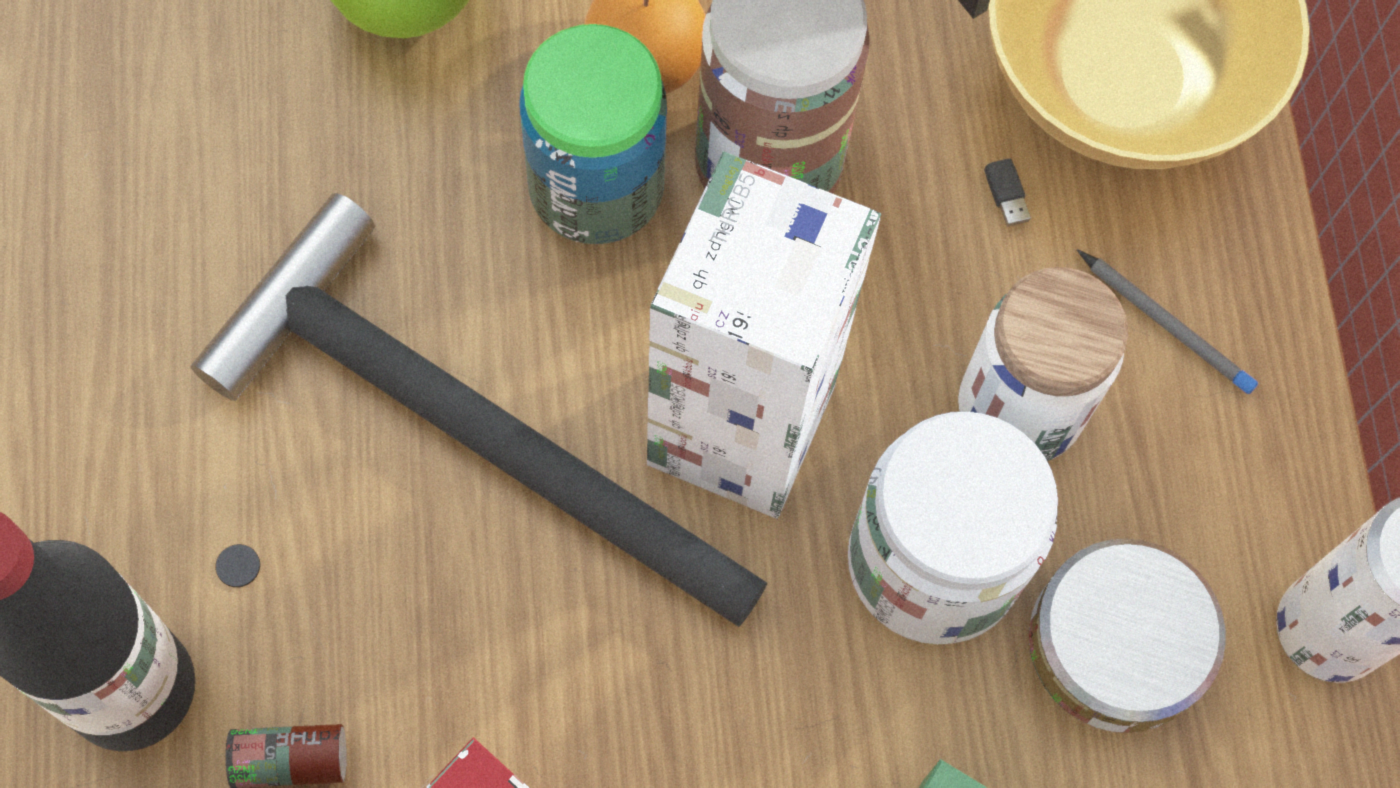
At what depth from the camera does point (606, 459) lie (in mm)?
978

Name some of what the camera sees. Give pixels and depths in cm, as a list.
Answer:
- can [1126, 635]: 92.0 cm

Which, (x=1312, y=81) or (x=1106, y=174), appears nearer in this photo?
(x=1106, y=174)

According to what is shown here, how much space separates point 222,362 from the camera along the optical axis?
961 mm

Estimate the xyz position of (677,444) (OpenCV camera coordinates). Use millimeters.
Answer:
(-10, 23, 930)

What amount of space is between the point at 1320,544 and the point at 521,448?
0.384 m

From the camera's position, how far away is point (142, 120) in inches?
40.65

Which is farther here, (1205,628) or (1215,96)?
(1215,96)

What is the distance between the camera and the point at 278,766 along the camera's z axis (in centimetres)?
89.9

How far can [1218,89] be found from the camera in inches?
41.16

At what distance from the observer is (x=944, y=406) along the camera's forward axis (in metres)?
0.993

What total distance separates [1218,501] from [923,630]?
167 mm

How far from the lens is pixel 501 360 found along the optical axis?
994 mm

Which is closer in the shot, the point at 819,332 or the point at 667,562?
the point at 819,332

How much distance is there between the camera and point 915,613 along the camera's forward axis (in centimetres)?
90.6

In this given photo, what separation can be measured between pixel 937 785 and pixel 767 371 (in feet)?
0.667

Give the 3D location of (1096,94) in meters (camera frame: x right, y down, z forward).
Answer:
(0.205, -0.155, 1.050)

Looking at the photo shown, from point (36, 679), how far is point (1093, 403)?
1.519 feet
